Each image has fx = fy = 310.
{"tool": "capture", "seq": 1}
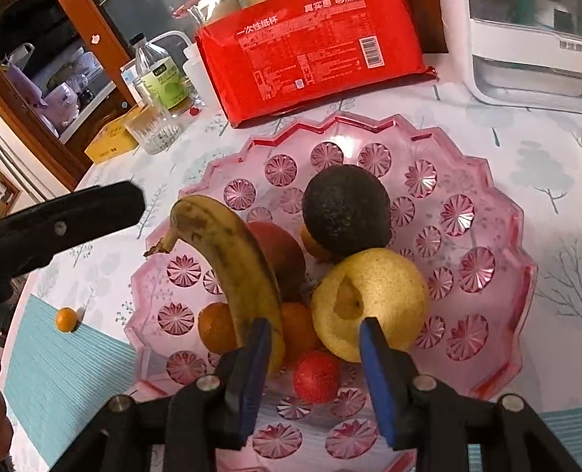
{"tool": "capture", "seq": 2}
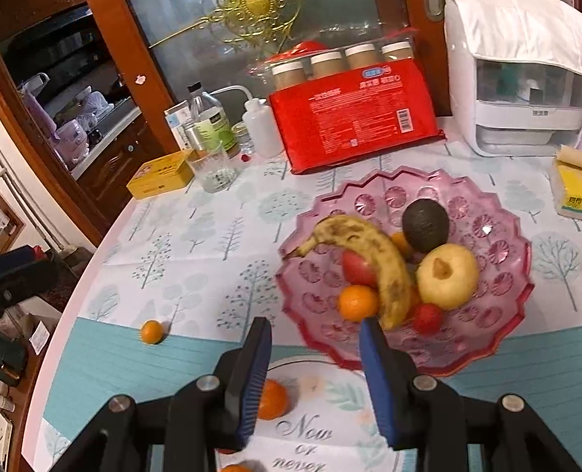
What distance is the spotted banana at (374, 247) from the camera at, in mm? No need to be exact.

276 millimeters.

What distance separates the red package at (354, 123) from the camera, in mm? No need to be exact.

486 millimeters.

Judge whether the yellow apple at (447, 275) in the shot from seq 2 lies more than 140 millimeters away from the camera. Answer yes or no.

Yes.

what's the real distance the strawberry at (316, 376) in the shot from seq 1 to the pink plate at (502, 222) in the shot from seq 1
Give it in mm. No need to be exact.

142 millimeters.

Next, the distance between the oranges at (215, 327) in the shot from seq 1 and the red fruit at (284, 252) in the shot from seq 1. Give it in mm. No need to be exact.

70 millimeters.

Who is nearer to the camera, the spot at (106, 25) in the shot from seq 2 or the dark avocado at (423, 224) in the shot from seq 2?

The dark avocado at (423, 224) in the shot from seq 2.

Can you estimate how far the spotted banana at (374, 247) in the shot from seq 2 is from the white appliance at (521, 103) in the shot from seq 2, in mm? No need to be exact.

367 millimeters.

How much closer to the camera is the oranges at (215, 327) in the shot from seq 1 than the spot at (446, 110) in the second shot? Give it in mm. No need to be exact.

380 millimeters.

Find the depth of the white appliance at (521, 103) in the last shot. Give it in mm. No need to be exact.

342 millimeters.

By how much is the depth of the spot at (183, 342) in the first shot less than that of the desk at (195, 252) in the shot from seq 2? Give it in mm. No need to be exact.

295 millimeters.

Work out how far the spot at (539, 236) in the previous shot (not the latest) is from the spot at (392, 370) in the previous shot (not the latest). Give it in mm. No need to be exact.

208 millimeters.

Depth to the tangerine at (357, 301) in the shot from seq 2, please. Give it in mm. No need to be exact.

290 millimeters.

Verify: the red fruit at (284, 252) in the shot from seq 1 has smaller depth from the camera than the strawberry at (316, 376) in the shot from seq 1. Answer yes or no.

No.

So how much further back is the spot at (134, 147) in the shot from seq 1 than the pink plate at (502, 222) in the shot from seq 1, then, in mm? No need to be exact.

412 millimeters.

